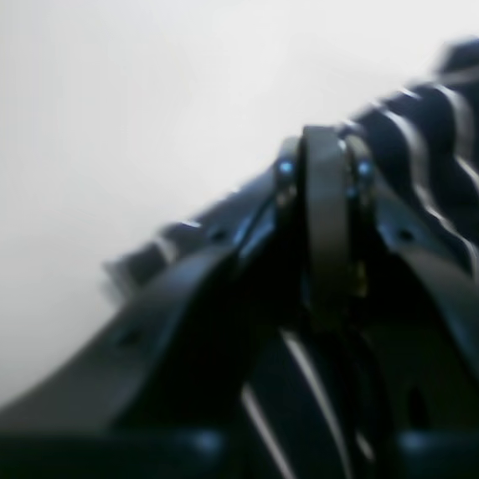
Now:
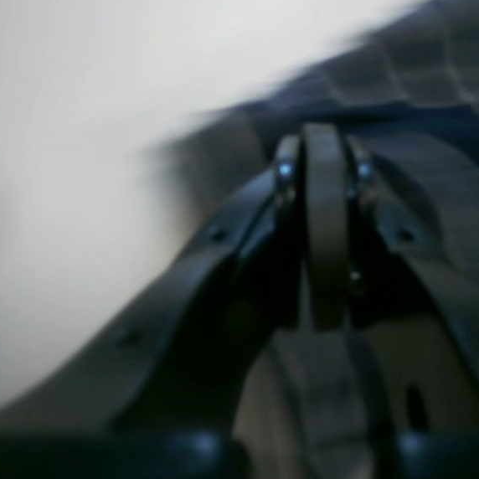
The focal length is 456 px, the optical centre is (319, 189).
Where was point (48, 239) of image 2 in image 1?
[39, 351]
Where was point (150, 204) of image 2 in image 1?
hidden
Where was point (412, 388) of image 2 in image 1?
on the gripper
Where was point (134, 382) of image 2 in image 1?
on the gripper
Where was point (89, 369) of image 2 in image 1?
on the gripper
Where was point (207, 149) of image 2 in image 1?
hidden
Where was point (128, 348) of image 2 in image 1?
on the gripper
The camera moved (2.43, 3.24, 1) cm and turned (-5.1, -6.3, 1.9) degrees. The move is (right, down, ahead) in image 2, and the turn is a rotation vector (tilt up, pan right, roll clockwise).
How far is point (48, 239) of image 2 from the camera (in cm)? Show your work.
In image 1: (39, 351)
Lens distortion: small
Without the rotation = (39, 351) rotated by (5.1, 6.3, -1.9) degrees = (114, 306)
Shift in y = 306 − 239 = 67 px
Pixels from centre = 306 − 189 = 117 px
Depth = (focal length × move down − pixels from centre × move ahead) ÷ shift = (456 × 3.24 − 117 × 1) ÷ 67 = (1477.44 − 117) ÷ 67 = 1360.44 ÷ 67 = 20.3 cm
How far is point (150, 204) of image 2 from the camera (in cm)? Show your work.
In image 1: hidden, so can't triangulate
Depth ≈ 20.6 cm
